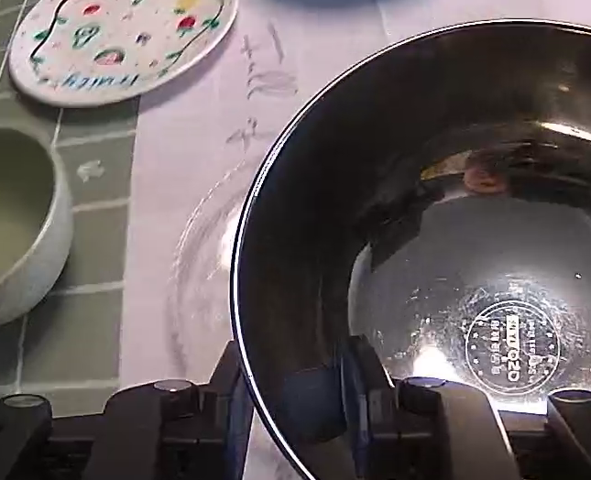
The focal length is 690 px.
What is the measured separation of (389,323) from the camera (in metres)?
0.170

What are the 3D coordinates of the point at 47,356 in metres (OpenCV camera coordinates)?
(-0.109, 0.053, 0.286)

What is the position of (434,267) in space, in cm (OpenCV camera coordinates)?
(3.6, 0.7, 17.5)

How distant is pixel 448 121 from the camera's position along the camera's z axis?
17.3cm

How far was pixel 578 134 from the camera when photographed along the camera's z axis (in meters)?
0.170

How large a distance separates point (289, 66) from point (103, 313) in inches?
6.68

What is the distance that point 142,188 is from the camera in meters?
0.332

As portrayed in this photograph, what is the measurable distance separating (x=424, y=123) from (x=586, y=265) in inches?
2.26

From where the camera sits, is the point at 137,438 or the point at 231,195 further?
the point at 231,195

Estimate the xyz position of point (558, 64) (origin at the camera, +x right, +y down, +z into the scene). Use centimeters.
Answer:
(6.7, -4.4, 16.2)

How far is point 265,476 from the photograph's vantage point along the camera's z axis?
0.811 feet

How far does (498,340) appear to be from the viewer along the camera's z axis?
0.168 metres

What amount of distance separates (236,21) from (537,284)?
285mm

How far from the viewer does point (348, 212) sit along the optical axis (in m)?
0.171

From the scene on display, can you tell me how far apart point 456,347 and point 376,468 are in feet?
0.247

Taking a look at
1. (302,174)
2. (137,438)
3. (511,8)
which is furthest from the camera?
(511,8)

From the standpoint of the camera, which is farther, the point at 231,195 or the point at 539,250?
the point at 231,195

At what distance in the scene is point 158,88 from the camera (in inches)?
14.62

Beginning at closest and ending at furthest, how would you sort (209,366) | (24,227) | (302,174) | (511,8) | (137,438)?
(137,438)
(302,174)
(209,366)
(24,227)
(511,8)

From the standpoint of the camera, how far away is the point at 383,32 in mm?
376

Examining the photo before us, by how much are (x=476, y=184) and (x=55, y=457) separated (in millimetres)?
128

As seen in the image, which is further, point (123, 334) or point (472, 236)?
point (123, 334)

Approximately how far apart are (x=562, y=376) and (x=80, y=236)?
236 mm
